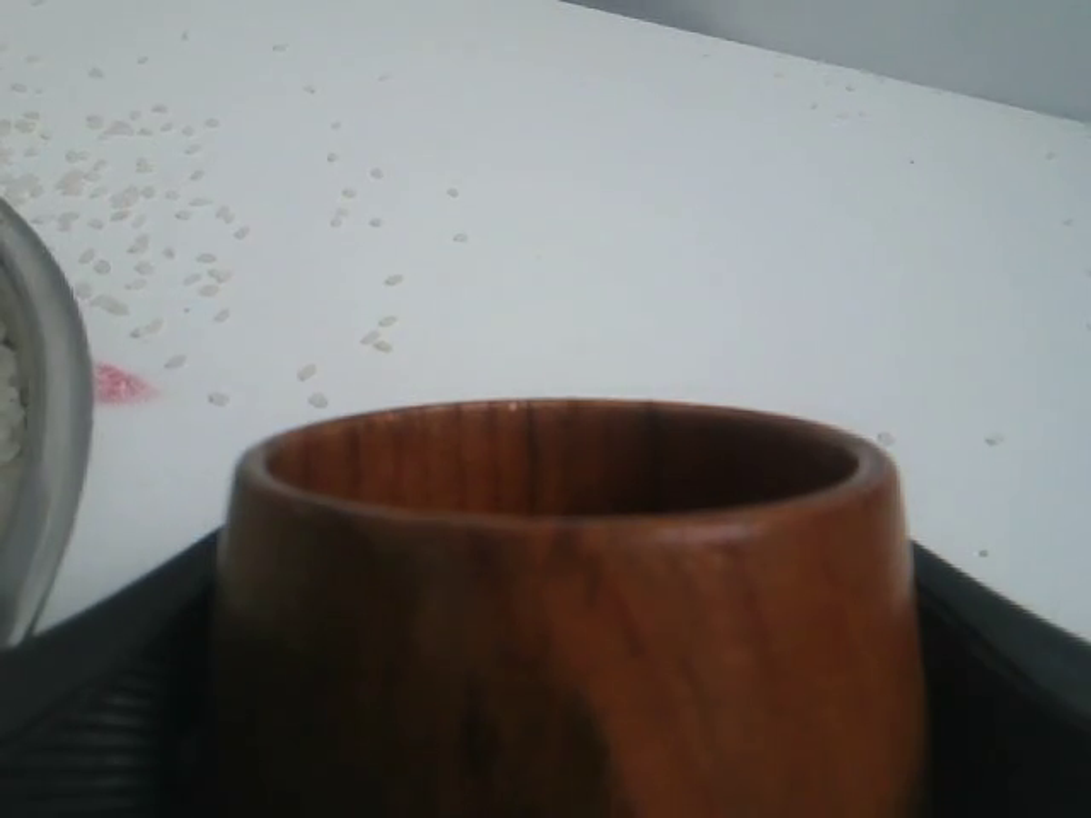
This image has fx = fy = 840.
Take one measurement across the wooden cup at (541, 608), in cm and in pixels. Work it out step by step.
Real size: about 7.0 cm
Edges: (217, 608), (914, 608)
Size in the image = 914 - 217 = 697 px
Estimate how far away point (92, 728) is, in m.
0.073
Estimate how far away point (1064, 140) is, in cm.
38.5
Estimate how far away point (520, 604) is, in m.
0.065
